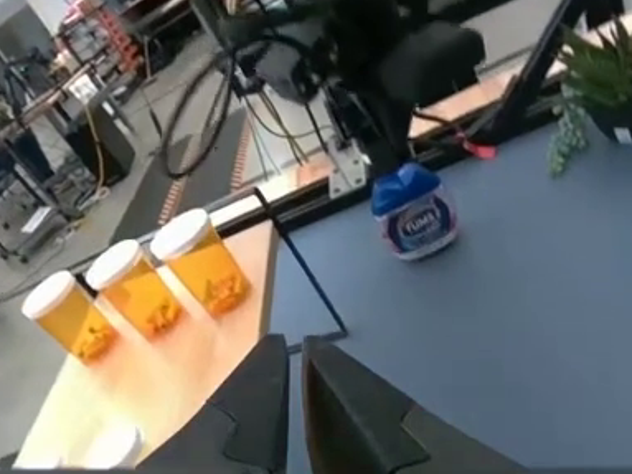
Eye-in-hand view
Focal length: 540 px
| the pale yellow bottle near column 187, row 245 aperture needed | 3.9 centimetres. |
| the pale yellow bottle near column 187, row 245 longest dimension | 7.5 centimetres. |
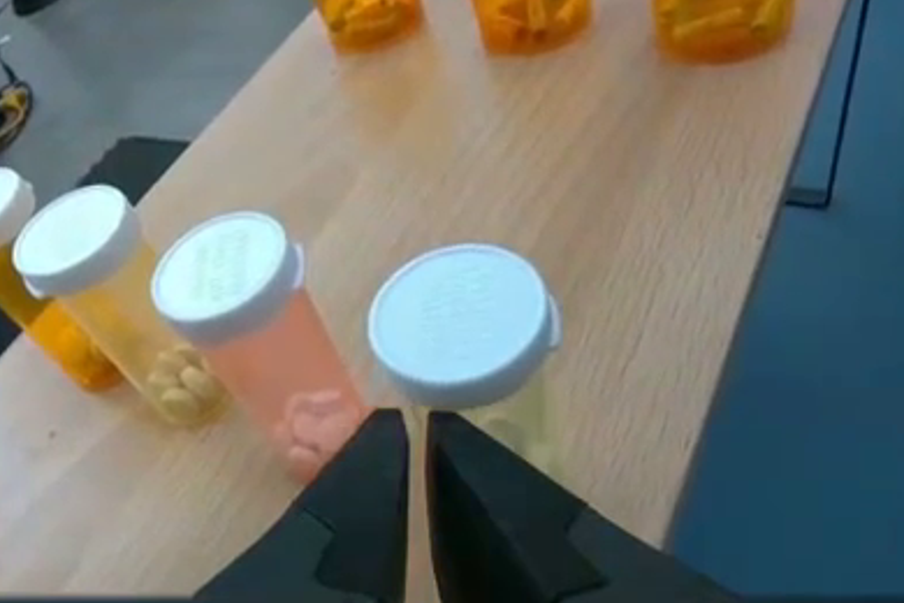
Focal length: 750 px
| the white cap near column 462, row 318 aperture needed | 2.6 centimetres. |
